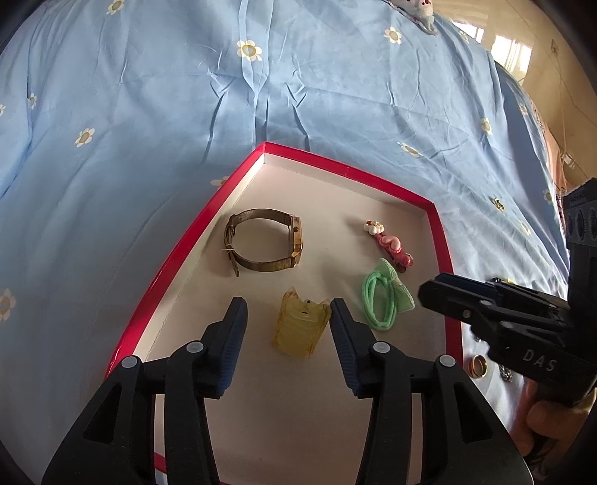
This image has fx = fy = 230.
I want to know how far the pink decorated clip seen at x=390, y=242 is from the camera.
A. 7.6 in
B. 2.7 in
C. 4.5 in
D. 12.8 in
A
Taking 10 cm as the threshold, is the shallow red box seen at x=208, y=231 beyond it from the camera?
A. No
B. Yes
B
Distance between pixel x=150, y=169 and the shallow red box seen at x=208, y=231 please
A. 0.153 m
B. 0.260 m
A
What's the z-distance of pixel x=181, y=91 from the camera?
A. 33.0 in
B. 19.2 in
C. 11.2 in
C
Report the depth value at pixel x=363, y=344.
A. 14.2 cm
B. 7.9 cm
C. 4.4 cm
B
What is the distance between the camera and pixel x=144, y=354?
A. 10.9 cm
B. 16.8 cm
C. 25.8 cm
A
